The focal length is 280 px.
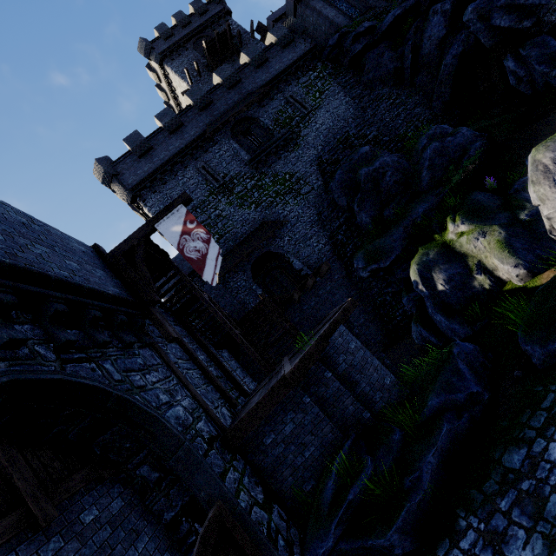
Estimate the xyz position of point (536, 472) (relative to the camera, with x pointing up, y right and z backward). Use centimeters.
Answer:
(-308, 410, -441)

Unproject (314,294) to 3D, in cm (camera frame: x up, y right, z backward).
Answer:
(-113, 247, -1859)

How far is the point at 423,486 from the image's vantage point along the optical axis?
18.3 ft

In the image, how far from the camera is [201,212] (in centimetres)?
2028

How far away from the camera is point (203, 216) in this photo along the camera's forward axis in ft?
66.3

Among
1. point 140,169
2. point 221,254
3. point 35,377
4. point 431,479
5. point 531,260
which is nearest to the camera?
point 35,377

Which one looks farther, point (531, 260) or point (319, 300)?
point (319, 300)

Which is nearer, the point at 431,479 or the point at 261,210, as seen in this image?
the point at 431,479

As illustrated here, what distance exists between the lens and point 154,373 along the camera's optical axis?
6.89 metres

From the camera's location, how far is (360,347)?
9.20 meters

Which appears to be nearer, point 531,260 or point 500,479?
point 500,479

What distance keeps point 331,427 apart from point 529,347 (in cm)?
495

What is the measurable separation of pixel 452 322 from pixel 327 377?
5518mm

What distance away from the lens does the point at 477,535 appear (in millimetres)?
4516

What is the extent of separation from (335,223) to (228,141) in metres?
10.7

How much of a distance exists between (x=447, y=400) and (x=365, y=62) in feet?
85.0

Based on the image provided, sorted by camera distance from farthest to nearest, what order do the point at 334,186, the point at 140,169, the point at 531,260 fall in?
1. the point at 140,169
2. the point at 334,186
3. the point at 531,260

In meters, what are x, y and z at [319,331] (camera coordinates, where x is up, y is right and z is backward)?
(-2.13, 1.64, -11.07)

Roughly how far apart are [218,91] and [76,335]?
921 inches

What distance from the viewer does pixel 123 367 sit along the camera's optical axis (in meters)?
5.91

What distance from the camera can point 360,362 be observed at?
873 centimetres

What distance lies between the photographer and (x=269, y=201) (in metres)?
20.4

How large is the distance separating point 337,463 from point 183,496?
3.45 meters
